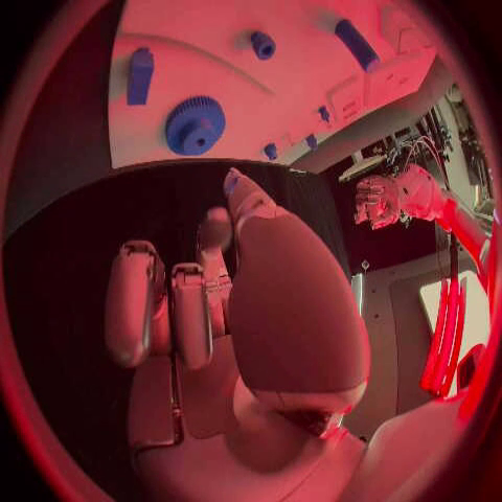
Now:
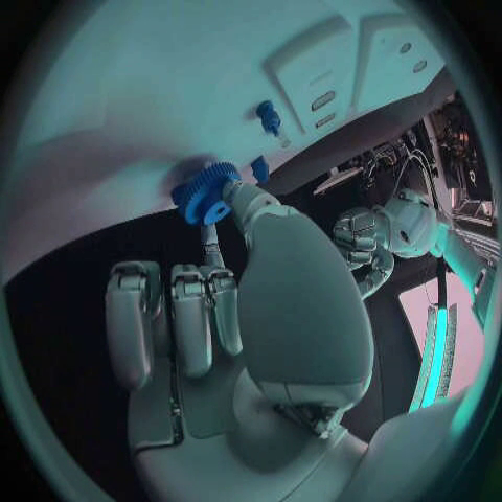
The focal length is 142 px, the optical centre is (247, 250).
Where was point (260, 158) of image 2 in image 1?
[312, 135]
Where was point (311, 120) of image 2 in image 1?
[341, 116]
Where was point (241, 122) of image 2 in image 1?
[310, 114]
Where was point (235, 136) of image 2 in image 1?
[306, 120]
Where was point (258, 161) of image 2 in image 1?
[311, 137]
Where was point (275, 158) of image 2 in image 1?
[319, 136]
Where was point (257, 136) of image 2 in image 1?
[315, 122]
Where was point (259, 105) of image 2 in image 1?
[320, 107]
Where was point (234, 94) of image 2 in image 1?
[313, 102]
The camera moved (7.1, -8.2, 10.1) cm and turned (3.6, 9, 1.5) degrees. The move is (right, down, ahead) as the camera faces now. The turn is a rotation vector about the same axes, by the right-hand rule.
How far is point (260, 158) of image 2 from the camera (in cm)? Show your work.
Same point in image 1: (312, 135)
Lens distortion: too large to triangulate
Depth ≈ 15.7 cm
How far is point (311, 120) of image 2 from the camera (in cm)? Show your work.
Same point in image 1: (341, 116)
Lens distortion: too large to triangulate
Depth ≈ 10.6 cm
